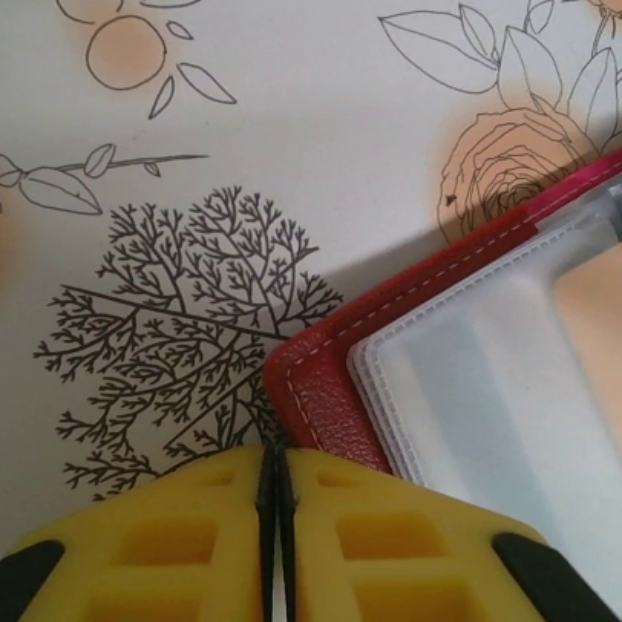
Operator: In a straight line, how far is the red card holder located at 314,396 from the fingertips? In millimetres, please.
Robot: 13mm.
